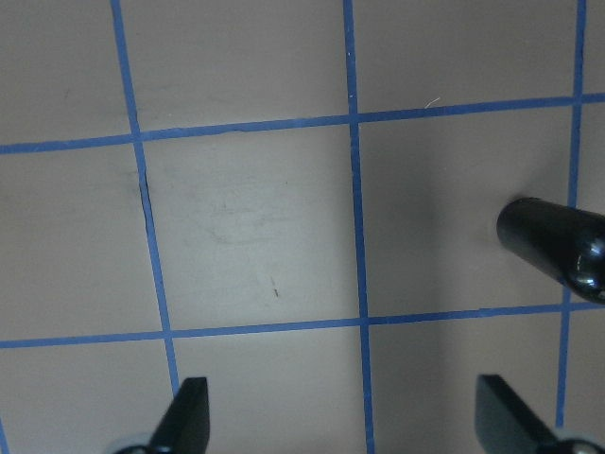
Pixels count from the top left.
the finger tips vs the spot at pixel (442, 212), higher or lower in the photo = lower
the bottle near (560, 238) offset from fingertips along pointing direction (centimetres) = 23
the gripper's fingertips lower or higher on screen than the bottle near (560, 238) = lower
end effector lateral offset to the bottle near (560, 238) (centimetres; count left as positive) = -21
